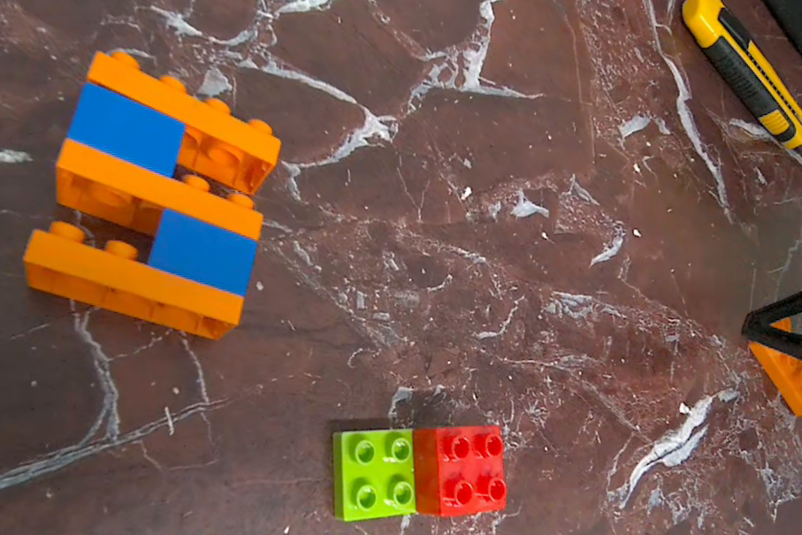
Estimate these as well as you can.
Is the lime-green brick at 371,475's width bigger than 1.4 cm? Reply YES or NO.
YES
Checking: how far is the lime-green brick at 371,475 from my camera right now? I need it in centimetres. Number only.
23.5
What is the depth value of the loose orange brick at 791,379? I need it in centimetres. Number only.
39.0
